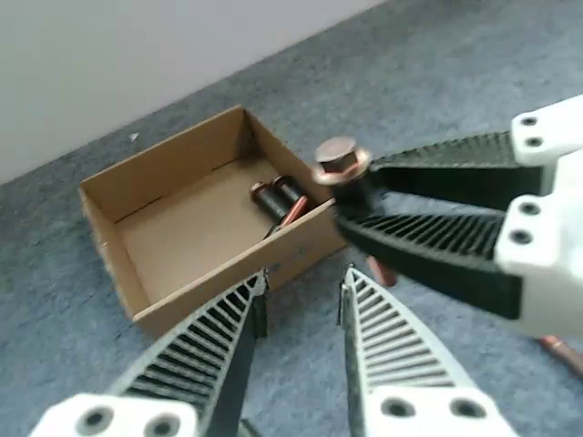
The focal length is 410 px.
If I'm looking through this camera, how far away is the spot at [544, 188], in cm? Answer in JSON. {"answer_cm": 13.0}
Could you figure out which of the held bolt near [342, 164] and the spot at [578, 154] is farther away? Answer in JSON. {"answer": "held bolt near [342, 164]"}
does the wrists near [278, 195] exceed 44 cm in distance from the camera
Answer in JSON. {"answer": false}
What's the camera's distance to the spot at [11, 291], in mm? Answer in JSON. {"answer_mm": 338}
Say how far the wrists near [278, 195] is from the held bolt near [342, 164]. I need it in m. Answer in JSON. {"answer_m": 0.194}
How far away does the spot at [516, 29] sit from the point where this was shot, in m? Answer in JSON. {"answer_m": 0.454}
